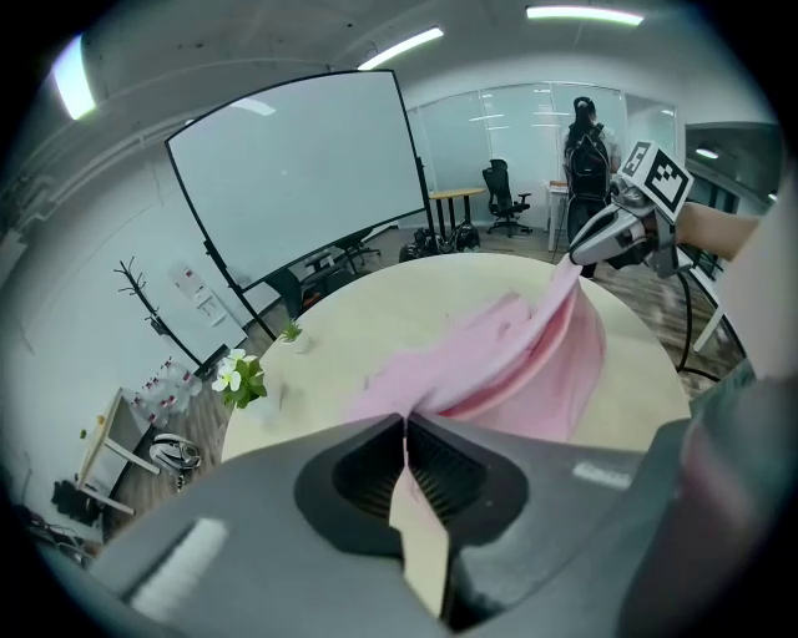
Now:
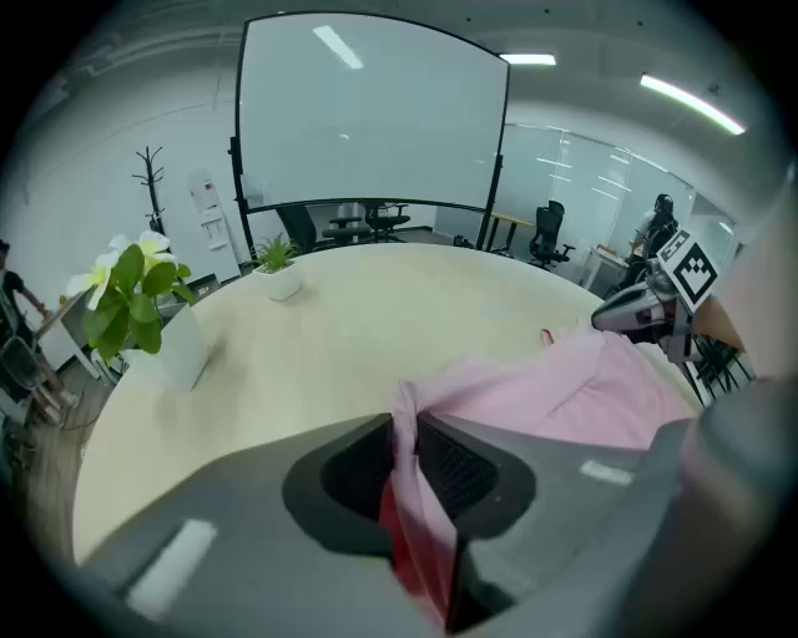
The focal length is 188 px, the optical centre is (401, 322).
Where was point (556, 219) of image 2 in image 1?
[503, 175]
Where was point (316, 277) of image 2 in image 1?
[317, 329]
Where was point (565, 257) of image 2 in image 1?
[525, 205]
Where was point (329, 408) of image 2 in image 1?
[343, 389]
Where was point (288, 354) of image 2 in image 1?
[320, 376]
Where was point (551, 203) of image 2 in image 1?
[493, 162]
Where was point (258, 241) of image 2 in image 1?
[251, 301]
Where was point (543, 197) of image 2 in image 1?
[486, 156]
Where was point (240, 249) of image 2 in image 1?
[239, 316]
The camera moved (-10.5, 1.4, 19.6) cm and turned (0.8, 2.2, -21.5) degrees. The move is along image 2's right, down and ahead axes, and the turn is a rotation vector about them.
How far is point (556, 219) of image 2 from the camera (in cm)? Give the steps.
Match in image 1: (503, 175)
Lens distortion: too large to triangulate
Depth by eye ≈ 187.6 cm
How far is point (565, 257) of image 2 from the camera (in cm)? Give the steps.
Match in image 1: (525, 205)
Lens distortion: too large to triangulate
Depth by eye ≈ 215.9 cm
